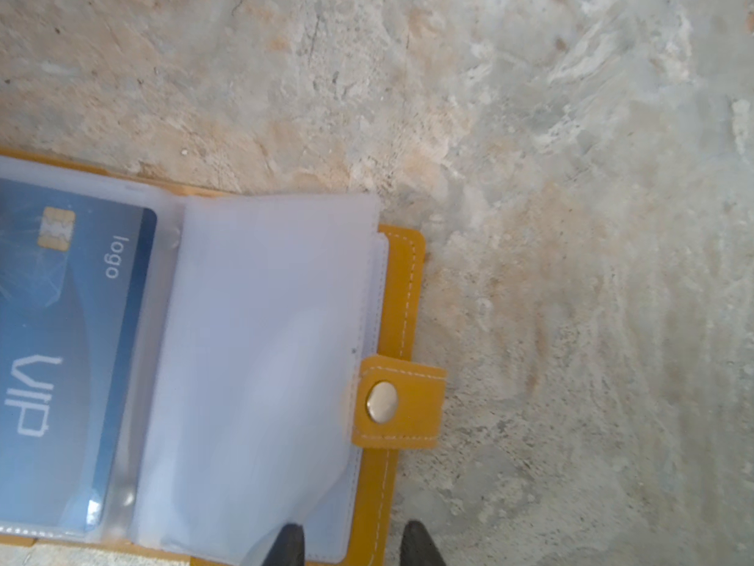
Q: With 0.57in more along my pointing direction, would I still be short of the pale bluish VIP card near 22,368? (Y/N)
A: Y
Q: Would you need to slide right to line up with the pale bluish VIP card near 22,368? (Y/N)
A: N
Q: Should the arm shift up or down, in the image from its camera, to be aimed at the pale bluish VIP card near 22,368?
A: Head up to aim at the pale bluish VIP card near 22,368.
